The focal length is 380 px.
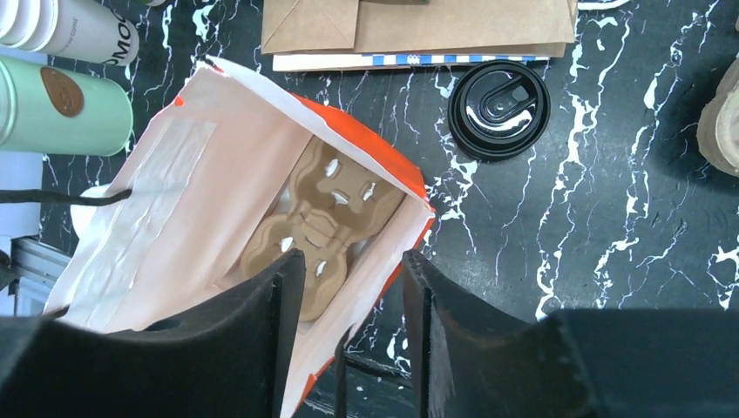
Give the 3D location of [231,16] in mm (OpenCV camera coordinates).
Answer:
(-166, -236, 449)

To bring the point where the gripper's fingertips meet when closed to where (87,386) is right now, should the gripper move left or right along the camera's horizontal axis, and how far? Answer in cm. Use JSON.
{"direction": "left", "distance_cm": 2.3}

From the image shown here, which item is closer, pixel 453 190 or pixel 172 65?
pixel 453 190

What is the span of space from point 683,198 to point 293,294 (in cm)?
37.8

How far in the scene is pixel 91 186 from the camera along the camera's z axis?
0.540 metres

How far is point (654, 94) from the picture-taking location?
0.339 m

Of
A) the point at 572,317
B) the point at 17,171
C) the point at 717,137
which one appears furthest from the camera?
the point at 17,171

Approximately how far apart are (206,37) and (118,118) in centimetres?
16.0

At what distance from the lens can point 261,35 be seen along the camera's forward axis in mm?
410

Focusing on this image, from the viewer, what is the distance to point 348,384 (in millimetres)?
460

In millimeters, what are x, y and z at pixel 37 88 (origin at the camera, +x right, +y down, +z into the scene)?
(-354, -133, 399)

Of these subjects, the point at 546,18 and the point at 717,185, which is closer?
the point at 546,18

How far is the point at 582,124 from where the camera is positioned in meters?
0.357

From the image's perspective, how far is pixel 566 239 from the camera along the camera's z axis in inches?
14.63

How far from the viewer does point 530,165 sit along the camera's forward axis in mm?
374

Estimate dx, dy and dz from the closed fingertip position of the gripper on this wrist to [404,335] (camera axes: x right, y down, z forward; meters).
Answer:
(0.047, 0.122, 0.281)

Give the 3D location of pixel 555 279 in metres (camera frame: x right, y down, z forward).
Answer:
(0.187, 0.067, 0.378)

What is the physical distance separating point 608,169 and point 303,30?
329 mm

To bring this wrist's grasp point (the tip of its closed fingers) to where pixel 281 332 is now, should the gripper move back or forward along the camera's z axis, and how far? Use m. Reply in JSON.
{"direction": "back", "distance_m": 0.035}

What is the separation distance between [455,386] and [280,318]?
0.063 meters

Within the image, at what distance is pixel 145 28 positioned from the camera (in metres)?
0.486

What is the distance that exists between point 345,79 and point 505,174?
20.0 cm

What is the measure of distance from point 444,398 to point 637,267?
37.1 centimetres

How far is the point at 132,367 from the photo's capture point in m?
0.047

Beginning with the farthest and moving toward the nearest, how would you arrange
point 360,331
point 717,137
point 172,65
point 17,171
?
point 17,171, point 172,65, point 360,331, point 717,137

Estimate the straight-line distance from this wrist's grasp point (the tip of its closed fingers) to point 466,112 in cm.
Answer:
23.3

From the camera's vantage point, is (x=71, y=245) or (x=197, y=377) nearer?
(x=197, y=377)
